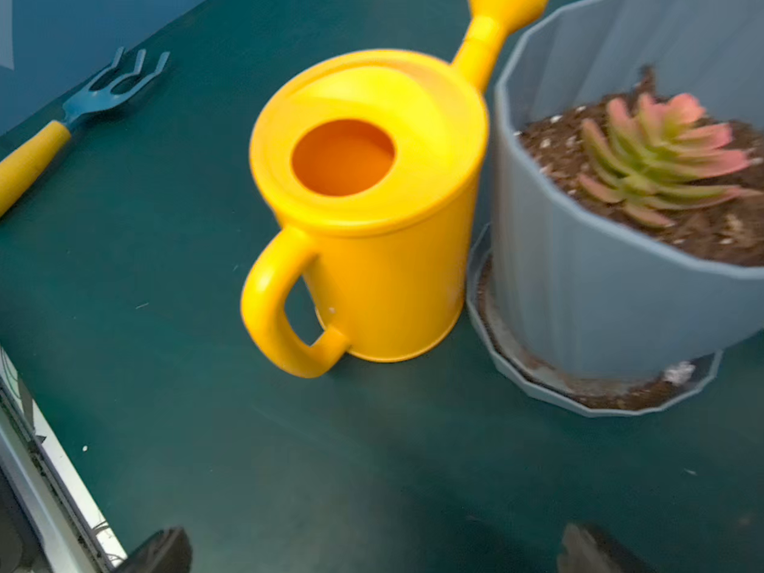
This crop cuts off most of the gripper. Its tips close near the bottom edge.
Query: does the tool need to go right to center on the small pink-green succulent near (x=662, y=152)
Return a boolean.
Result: True
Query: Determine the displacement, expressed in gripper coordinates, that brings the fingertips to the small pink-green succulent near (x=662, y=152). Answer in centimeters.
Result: Right 11.8cm, then up 7.2cm, then forward 11.5cm
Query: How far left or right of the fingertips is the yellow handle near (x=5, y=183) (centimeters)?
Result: Left 30.0cm
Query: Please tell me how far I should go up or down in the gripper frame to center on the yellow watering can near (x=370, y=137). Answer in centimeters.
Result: Up 7.6cm
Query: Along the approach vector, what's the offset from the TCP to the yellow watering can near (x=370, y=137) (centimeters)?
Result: Around 12.8cm
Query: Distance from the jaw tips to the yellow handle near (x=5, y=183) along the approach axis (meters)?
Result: Around 0.282m
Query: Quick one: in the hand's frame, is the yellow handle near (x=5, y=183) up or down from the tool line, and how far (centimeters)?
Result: Up 3.5cm
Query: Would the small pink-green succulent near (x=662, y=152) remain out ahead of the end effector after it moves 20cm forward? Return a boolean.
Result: False
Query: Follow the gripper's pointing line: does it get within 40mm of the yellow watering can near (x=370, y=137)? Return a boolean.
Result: False
